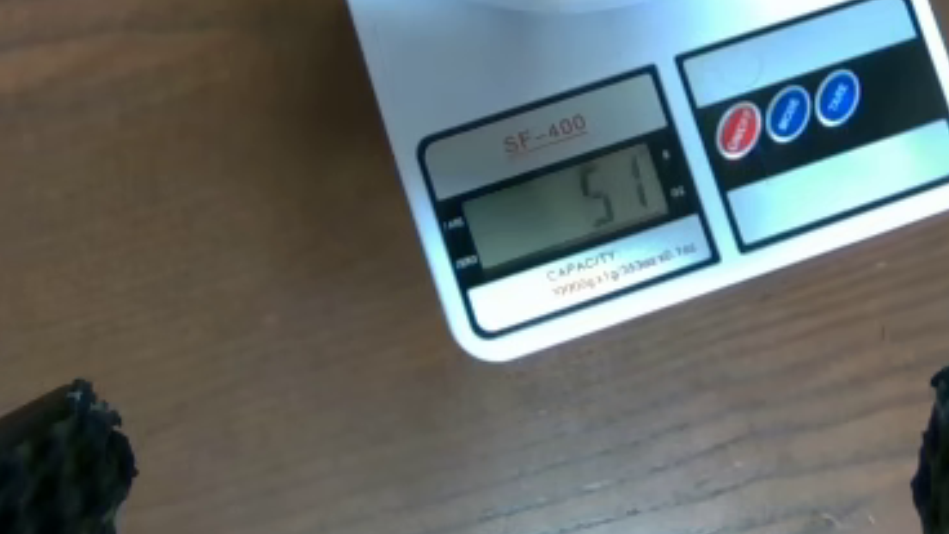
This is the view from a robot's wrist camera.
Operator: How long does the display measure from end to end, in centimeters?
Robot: 5.1 cm
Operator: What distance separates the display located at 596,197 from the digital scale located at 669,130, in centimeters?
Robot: 2.6 cm
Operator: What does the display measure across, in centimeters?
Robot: 2.0 cm
